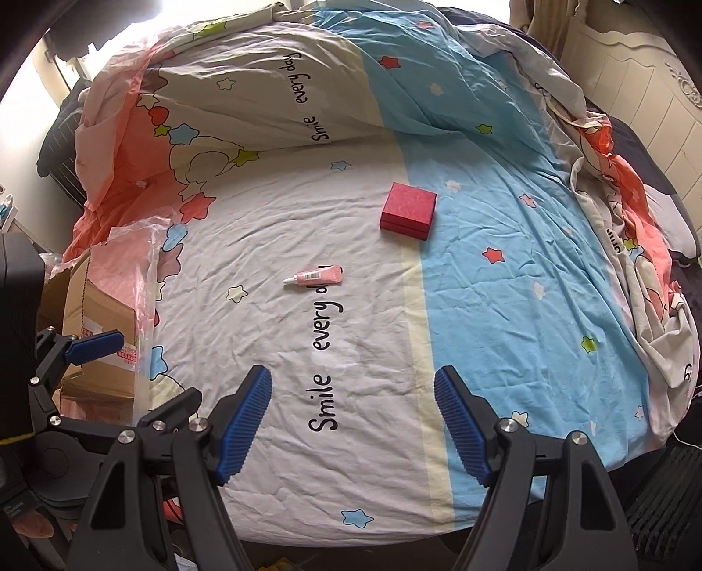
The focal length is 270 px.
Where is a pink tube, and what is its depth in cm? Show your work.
Position in the image: (325, 276)
Edges: (283, 281), (342, 273)
Size in pixels = sqrt((342 - 283)**2 + (281 - 273)**2) = 60 px
Real size ~ 7.8 cm
Depth = focal length * real size / size in pixels = 270 * 7.8 / 60 = 35.1 cm
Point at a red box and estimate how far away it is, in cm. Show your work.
Position in the image: (408, 209)
Edges: (385, 203), (433, 217)
Size in pixels = sqrt((433 - 385)**2 + (217 - 203)**2) = 50 px
Real size ~ 6.8 cm
Depth = focal length * real size / size in pixels = 270 * 6.8 / 50 = 36.7 cm
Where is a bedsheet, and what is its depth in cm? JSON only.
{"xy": [276, 125], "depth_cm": 40.6}
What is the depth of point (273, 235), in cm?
38.7
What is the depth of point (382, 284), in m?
0.344
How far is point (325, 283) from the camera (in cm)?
34.9
